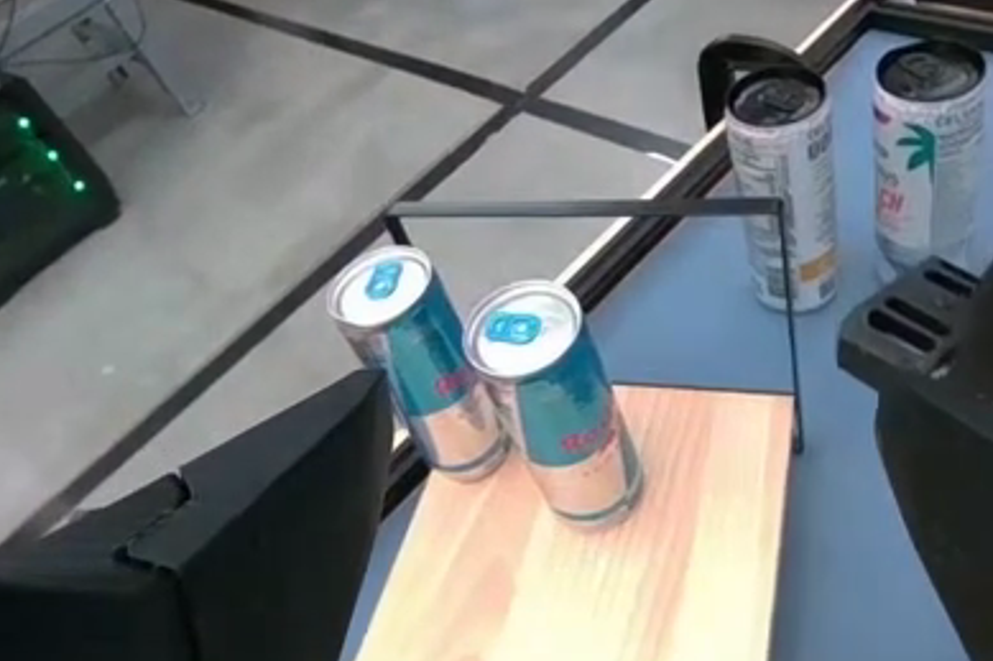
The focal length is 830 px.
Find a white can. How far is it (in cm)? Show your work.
Location: (935, 72)
Edge pixels: (876, 159), (978, 159)
Span in the image = 978 - 876 = 102 px
Actual span: about 5.2 cm
Depth = focal length * actual span / span in the image = 830 * 5.2 / 102 = 42.3 cm
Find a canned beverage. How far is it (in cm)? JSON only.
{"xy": [394, 317], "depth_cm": 37.4}
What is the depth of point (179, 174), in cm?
266.3
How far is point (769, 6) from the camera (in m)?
2.488
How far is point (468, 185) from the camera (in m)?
2.226
